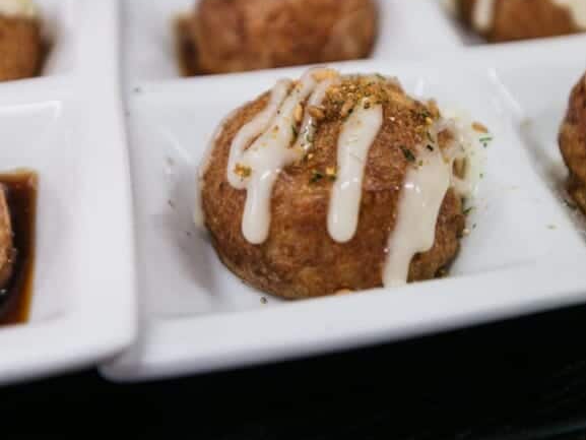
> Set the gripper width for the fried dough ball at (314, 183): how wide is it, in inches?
approximately 1.7 inches
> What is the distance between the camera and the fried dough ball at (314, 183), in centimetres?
approximately 22.9 centimetres
